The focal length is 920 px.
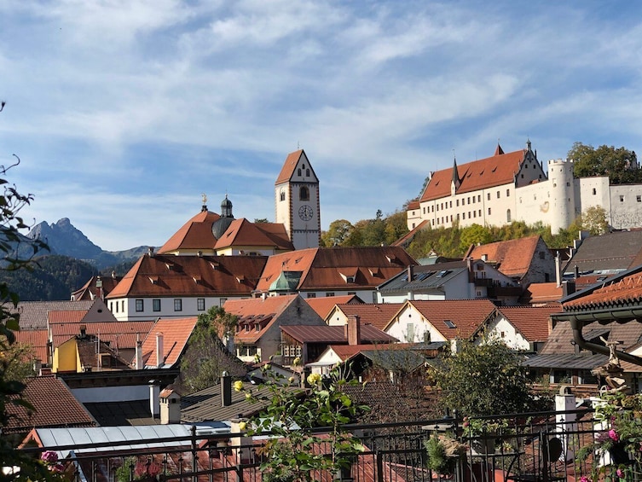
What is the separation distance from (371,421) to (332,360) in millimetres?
16817

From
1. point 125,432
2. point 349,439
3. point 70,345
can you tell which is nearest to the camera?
point 349,439

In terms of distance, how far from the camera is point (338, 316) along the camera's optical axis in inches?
2414

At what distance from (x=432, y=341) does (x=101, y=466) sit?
1475 inches

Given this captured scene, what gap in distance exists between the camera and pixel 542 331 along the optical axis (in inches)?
1726

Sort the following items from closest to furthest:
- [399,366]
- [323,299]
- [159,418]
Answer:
1. [159,418]
2. [399,366]
3. [323,299]

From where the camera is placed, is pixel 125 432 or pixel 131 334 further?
pixel 131 334

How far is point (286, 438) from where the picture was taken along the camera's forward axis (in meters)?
6.61

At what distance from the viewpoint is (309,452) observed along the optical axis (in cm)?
653

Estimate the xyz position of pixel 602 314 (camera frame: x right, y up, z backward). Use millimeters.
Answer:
(2429, -633, -7893)

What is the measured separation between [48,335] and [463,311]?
1133 inches

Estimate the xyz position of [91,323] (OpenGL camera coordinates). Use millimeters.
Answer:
(-15886, -5730, -63466)

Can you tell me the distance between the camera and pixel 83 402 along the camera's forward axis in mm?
29560

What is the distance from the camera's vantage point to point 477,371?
27.8 metres

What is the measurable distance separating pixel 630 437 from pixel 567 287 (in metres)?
42.5

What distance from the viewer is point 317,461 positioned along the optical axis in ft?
19.9

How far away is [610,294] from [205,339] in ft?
122

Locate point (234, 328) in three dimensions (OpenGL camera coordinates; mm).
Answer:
(-5812, -5814, -61210)

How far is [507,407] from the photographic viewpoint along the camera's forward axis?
2742 cm

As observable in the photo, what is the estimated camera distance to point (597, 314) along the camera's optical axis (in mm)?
7968

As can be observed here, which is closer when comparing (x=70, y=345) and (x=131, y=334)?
(x=70, y=345)

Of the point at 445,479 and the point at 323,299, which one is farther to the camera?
the point at 323,299

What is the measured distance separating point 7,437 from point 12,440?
0.02 metres
